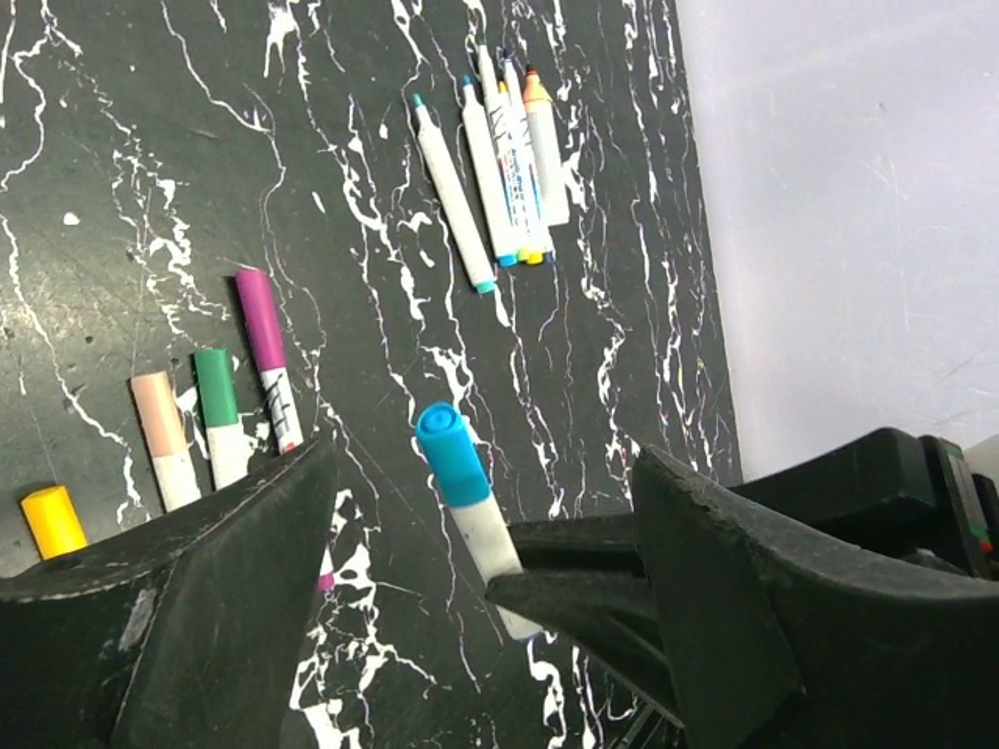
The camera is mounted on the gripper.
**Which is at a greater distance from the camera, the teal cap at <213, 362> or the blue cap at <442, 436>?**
I think the teal cap.

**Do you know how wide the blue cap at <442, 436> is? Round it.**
Just about 1 centimetre.

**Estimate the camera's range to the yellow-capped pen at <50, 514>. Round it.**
About 19 centimetres from the camera.

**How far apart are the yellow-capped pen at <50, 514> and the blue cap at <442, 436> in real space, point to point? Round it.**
Best guess: 14 centimetres.

